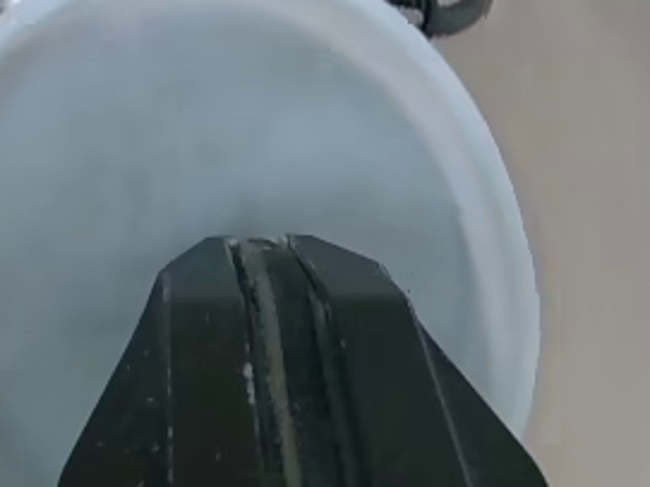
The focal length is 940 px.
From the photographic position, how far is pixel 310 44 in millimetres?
103

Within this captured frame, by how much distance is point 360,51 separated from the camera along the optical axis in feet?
0.340

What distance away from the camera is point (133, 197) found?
0.329 feet

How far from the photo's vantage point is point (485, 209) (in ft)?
0.341

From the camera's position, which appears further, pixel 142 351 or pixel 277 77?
pixel 277 77

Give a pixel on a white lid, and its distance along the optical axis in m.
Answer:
(130,181), 0.100 m

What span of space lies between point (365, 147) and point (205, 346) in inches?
1.65

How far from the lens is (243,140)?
0.103 m

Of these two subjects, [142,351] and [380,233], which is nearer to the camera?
[142,351]

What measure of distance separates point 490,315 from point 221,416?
0.049m

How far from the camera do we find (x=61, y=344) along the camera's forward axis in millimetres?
99

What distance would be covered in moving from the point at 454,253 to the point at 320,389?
40mm

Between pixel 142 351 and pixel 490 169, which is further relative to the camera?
pixel 490 169

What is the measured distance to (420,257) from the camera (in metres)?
0.106

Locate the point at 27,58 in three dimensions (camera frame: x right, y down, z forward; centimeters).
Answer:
(-3.1, -1.9, 9.3)

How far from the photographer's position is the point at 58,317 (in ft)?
0.323

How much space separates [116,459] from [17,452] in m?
0.038

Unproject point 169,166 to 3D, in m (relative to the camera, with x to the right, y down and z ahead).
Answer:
(-0.017, -0.008, 0.101)
